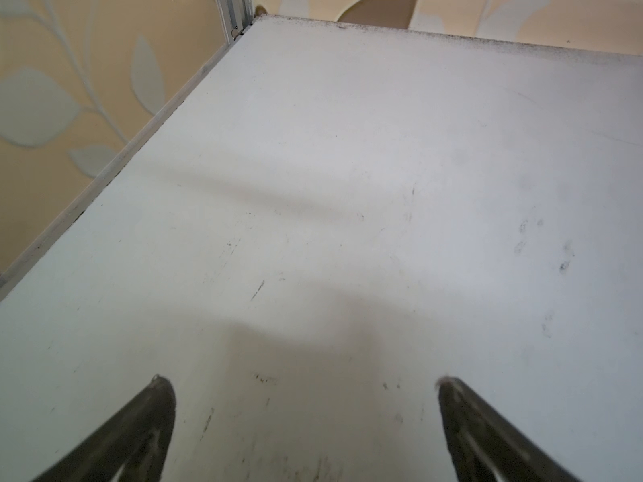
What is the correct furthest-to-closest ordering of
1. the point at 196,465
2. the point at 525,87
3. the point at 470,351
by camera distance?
the point at 525,87
the point at 470,351
the point at 196,465

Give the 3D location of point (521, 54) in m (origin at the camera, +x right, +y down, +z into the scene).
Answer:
(0.216, -0.190, 0.302)

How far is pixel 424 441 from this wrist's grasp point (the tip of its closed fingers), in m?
0.069

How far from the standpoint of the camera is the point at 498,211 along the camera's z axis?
0.191 metres

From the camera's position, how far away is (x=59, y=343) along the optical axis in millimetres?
141

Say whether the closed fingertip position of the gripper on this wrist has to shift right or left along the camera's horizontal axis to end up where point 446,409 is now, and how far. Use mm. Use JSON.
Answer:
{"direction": "right", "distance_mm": 47}

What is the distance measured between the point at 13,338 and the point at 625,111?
480 mm

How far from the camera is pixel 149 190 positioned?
0.198m

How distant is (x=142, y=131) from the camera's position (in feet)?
0.989

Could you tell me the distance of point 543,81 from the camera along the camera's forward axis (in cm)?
27.5

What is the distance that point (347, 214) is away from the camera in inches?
7.39

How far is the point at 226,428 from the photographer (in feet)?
0.406

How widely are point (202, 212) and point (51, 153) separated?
161mm

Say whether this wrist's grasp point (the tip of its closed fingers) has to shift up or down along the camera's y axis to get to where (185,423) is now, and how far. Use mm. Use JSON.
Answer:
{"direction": "down", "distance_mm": 30}

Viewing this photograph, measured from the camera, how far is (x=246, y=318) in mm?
150

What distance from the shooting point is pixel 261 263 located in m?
0.167

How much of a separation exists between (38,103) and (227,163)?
159mm

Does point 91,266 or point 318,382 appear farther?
point 91,266

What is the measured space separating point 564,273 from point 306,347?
0.518 feet

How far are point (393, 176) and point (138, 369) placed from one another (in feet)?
0.652

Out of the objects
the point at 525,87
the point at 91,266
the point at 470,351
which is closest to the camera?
the point at 470,351

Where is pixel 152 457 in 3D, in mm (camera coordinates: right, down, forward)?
(-52, 62, 79)

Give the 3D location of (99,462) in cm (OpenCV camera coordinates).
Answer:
(-5.1, 4.8, 5.9)

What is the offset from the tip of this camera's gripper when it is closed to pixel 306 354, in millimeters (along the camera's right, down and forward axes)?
(-3, 5, 47)

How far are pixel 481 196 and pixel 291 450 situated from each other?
189 millimetres

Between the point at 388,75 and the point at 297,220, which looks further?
the point at 388,75

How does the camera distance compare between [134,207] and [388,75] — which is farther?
[388,75]
